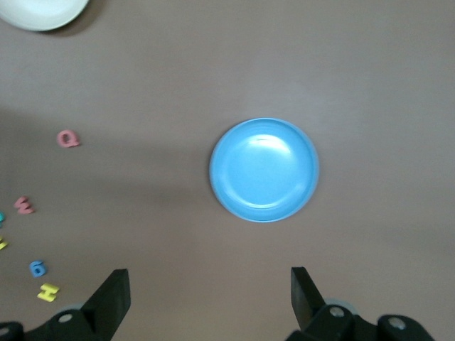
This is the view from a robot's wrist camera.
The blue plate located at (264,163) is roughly 20 centimetres across.
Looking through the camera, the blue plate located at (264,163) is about 52 centimetres away.
